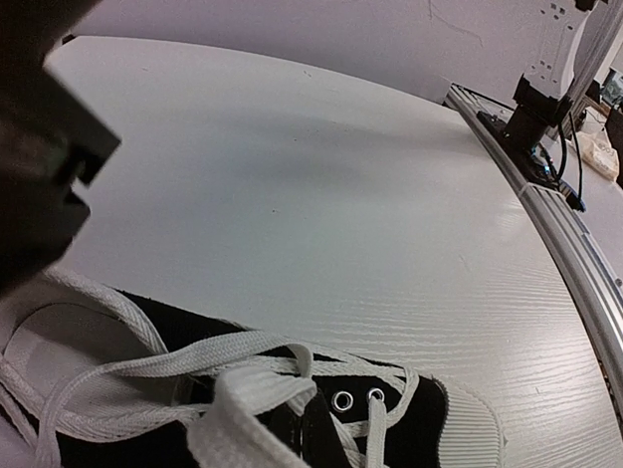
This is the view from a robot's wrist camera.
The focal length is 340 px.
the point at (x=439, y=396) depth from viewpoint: 0.13 m
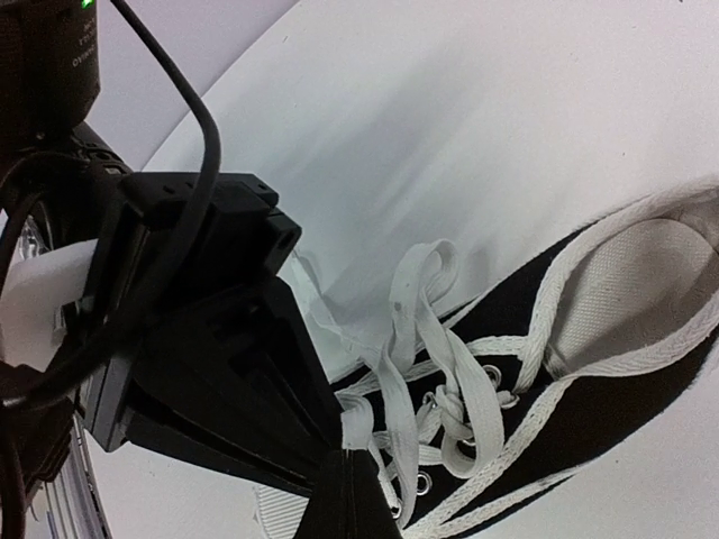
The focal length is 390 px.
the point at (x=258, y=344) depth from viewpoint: 0.13 m
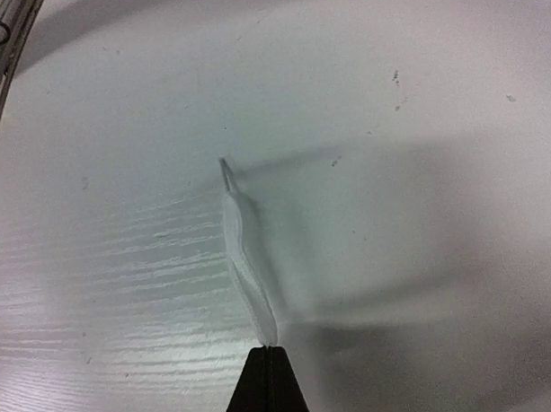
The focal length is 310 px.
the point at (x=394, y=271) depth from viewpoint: 0.11 m
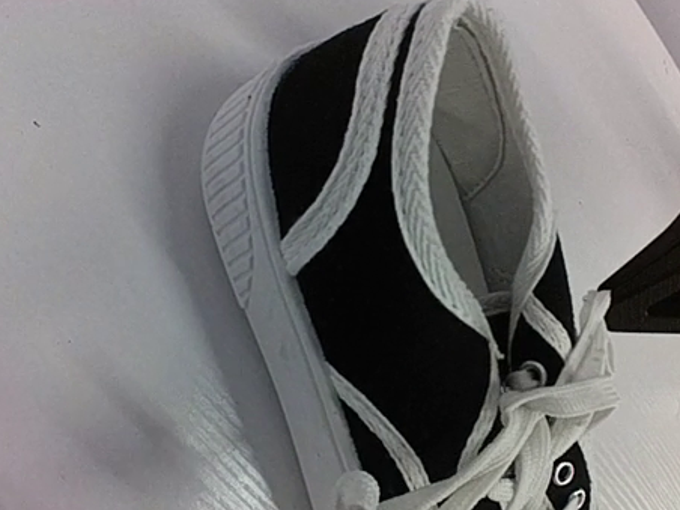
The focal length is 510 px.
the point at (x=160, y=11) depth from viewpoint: 0.17 m
